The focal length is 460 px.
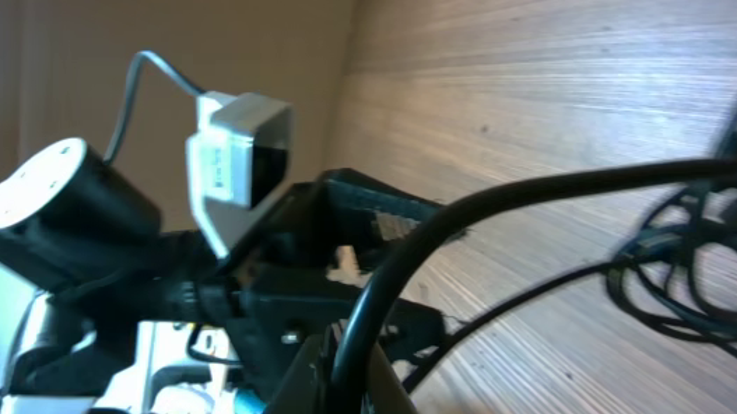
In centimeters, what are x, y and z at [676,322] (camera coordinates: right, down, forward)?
(23.2, 8.7, 35.5)

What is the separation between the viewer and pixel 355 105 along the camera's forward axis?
915mm

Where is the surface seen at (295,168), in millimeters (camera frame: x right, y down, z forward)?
(-166, -87, 1020)

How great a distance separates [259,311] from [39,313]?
16.0 cm

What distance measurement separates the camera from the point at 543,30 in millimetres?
498

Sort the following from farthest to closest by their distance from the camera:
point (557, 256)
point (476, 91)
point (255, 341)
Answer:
1. point (476, 91)
2. point (557, 256)
3. point (255, 341)

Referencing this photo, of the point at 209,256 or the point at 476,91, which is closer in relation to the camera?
the point at 209,256

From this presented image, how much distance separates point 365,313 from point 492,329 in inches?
18.86

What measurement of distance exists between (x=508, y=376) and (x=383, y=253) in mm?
310

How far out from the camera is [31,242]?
0.677ft

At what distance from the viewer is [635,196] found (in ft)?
1.28

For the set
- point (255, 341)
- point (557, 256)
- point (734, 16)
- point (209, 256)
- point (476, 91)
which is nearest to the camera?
point (255, 341)

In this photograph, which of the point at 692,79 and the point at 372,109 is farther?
the point at 372,109

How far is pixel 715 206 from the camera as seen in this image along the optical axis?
339 millimetres

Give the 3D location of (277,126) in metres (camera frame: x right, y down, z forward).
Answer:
(-0.041, -0.036, 0.200)

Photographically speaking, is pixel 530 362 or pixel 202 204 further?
pixel 530 362

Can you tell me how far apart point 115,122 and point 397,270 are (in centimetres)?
92.4

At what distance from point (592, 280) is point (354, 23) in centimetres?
75.0

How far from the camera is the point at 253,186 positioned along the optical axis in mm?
193

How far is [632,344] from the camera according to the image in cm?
38.3

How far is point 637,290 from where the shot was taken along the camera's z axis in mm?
384

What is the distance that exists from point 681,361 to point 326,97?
809mm

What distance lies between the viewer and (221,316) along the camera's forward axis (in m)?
0.20
